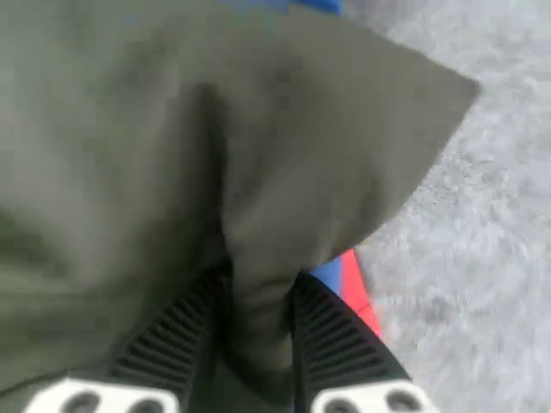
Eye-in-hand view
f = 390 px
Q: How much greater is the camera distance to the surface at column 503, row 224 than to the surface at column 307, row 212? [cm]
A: The surface at column 503, row 224 sits 4.2 cm further back.
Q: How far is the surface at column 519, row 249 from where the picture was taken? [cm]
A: It's about 16.5 cm away.
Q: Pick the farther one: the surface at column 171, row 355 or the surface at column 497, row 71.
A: The surface at column 497, row 71, by depth.
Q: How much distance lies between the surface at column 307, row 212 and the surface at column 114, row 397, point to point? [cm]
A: 7.0 cm or so.
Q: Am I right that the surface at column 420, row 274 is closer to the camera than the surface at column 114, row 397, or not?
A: No.
